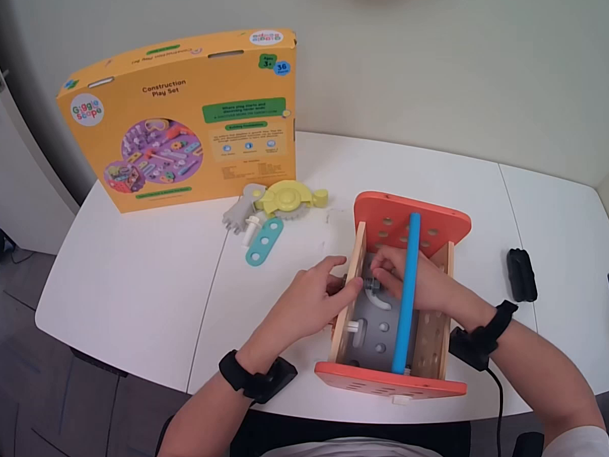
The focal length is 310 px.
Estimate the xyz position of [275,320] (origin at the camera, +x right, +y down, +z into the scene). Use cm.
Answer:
(-3.5, 10.8, 35.6)

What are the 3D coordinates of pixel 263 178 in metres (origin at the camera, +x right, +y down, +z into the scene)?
(-0.080, -0.095, 0.591)

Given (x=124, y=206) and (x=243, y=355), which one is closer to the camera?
(x=243, y=355)

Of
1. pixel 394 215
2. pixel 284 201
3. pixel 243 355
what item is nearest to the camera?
pixel 243 355

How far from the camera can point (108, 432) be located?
2.901 ft

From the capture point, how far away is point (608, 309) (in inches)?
18.48

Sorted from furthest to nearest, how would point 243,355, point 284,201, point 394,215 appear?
point 284,201
point 394,215
point 243,355

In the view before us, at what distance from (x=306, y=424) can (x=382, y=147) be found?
22.27 inches

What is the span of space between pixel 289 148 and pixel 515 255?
0.489m

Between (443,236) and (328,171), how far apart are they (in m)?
0.293

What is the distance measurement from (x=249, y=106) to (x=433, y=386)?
17.90 inches

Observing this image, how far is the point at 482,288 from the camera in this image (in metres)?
0.509

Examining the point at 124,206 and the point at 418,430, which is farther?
the point at 124,206

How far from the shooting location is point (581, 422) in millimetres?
192

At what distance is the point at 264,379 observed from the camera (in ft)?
1.162

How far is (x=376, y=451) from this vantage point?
0.403m

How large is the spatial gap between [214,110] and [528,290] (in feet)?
2.126

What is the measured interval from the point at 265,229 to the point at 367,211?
0.211m

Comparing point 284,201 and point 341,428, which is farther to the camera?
point 284,201

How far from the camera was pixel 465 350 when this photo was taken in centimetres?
34.2

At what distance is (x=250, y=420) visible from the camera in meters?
0.508

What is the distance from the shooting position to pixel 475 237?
0.571m

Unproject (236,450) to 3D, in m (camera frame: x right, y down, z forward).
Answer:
(-0.151, 0.449, 0.509)
